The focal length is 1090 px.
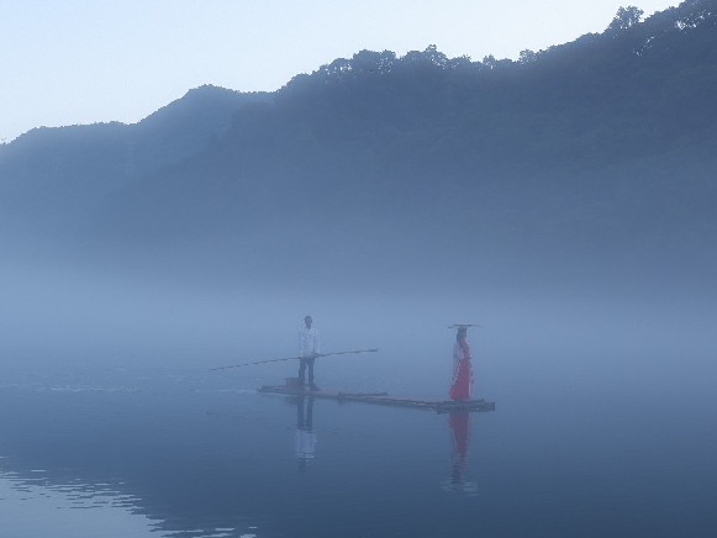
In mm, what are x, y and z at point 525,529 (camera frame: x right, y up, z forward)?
(2528, -3965, 16403)

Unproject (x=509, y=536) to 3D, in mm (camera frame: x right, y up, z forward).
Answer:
(2221, -3944, 15957)

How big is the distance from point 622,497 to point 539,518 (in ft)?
8.83

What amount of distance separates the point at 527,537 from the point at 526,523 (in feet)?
2.88

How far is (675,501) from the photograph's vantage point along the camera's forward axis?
18882mm

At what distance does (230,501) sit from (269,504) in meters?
0.71

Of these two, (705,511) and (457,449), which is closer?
(705,511)

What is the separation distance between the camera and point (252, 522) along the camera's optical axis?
54.3ft

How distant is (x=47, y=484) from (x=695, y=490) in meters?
11.7

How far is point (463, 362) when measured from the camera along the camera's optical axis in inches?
1138

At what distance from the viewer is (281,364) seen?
53.7 m

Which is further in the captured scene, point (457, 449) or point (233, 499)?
point (457, 449)

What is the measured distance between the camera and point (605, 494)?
1944 cm

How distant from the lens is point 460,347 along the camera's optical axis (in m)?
28.2

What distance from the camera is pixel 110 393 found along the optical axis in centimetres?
3634

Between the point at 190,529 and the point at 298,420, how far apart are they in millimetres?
13064

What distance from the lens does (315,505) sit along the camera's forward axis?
17.8 m

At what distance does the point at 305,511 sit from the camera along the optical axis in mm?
17348

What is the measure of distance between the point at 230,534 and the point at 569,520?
540 cm

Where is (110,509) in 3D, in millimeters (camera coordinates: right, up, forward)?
(-3910, -3800, 17581)
